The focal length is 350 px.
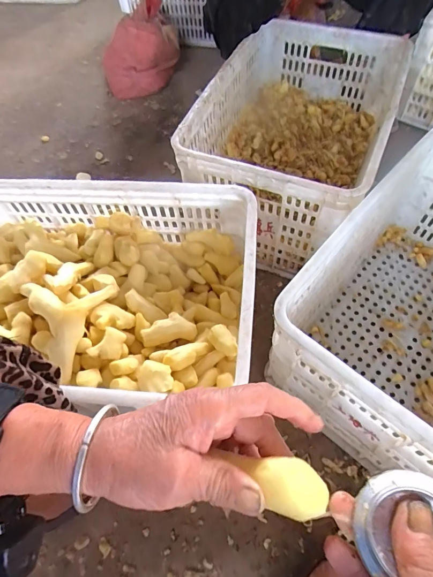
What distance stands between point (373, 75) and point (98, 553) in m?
1.146

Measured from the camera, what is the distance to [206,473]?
214mm

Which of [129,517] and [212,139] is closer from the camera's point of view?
[129,517]

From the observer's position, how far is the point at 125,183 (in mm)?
593

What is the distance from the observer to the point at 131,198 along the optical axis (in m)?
0.611

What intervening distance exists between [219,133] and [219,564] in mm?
844

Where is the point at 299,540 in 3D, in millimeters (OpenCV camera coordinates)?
(133, 403, 566)

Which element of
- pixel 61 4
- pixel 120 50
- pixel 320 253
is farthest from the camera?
pixel 61 4

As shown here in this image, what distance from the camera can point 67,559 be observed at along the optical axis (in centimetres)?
57.9

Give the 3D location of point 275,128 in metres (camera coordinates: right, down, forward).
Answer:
(0.152, -0.415, 0.915)

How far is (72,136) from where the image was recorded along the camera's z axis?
43.61 inches

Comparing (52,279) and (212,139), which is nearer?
(52,279)

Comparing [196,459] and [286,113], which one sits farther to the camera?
[286,113]

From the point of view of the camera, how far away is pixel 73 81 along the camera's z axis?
1.246m

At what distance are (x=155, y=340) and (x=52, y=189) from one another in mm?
318

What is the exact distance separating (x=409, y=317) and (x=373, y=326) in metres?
0.081

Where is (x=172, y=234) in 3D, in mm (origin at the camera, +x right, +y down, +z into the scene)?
(-85, -105, 682)

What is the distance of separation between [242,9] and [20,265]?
77.3 centimetres

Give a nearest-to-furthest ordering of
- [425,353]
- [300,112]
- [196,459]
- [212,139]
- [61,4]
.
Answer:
[196,459] < [425,353] < [212,139] < [300,112] < [61,4]

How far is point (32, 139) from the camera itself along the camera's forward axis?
1.103m

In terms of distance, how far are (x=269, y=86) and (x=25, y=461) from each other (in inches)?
40.27

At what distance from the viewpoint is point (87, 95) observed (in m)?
1.242

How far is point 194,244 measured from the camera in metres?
0.662
